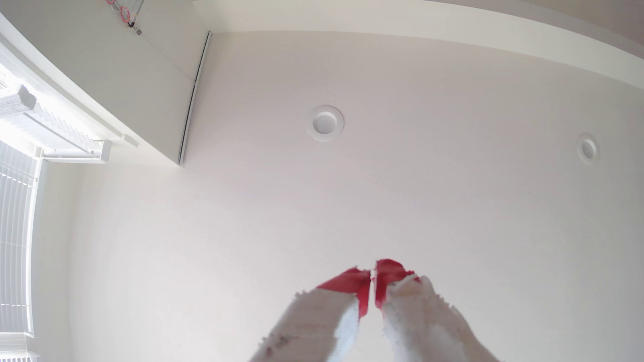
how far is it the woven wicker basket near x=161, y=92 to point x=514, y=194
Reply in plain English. There isn't a woven wicker basket in this view.
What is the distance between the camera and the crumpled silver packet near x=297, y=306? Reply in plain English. I can't answer that: there isn't a crumpled silver packet in the photo.
Find the white ceiling. Give the pixel, then the depth in centimetres. x=452, y=208, 40.0 centimeters
